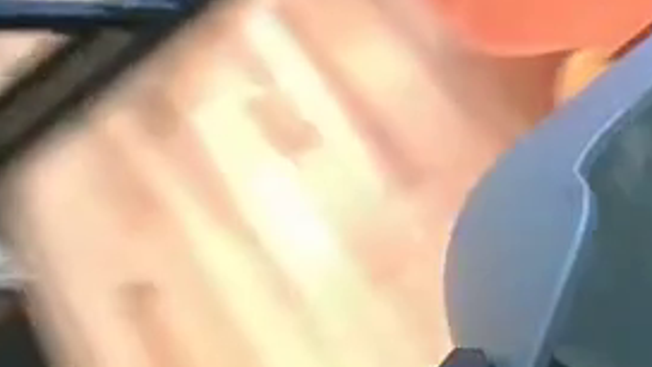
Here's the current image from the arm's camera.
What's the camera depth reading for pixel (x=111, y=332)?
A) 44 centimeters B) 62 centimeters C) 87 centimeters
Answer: B
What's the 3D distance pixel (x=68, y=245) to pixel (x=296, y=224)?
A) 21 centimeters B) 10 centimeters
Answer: A
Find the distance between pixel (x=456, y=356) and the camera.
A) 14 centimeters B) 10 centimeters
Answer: B
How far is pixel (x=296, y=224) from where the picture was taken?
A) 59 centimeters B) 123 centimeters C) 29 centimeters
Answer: A
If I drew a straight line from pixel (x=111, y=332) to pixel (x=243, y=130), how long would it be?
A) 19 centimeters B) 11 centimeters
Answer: A
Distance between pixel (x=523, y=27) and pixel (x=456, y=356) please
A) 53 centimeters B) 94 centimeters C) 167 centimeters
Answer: A
